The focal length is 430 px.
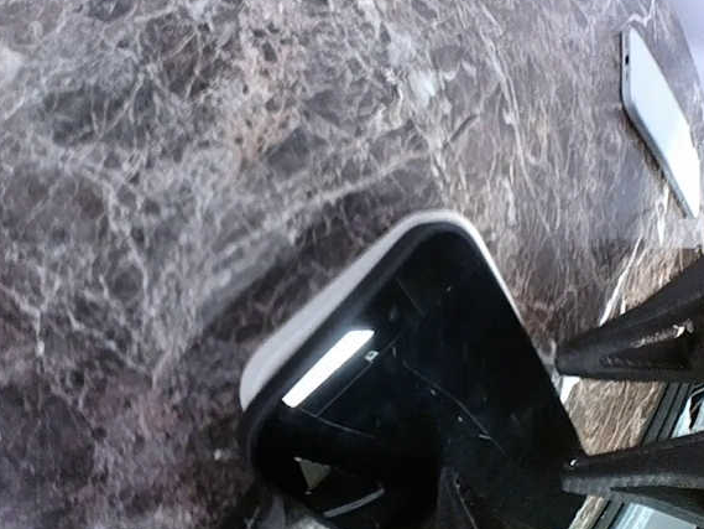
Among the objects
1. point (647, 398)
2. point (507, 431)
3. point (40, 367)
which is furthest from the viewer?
point (647, 398)

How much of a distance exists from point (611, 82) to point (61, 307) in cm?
25.4

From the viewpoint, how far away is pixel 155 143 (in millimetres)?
81

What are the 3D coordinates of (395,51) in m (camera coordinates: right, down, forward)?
(0.012, -0.061, 0.112)

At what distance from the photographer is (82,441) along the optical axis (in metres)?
0.07

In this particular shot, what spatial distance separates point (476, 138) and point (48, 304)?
126 millimetres

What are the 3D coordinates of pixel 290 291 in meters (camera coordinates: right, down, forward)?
(-0.014, 0.006, 0.097)

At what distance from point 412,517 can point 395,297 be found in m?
0.06

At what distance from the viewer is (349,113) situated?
10.5 centimetres

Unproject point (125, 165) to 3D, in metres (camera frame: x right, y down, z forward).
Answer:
(-0.047, -0.021, 0.078)

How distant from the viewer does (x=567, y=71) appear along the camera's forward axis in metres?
0.16

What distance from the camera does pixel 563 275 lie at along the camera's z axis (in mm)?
155

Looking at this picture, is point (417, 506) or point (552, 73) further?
point (552, 73)

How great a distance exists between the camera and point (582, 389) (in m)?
0.17

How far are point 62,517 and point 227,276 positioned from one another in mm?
69

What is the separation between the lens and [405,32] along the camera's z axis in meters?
0.11

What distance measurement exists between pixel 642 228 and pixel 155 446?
0.25 m

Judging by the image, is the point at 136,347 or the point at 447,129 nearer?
the point at 136,347

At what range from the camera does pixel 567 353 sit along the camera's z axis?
5.55 inches

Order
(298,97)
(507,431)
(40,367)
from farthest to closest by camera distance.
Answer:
(507,431)
(298,97)
(40,367)

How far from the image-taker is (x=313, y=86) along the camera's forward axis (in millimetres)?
99

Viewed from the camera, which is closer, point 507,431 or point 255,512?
point 255,512

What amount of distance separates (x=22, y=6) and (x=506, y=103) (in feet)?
0.48
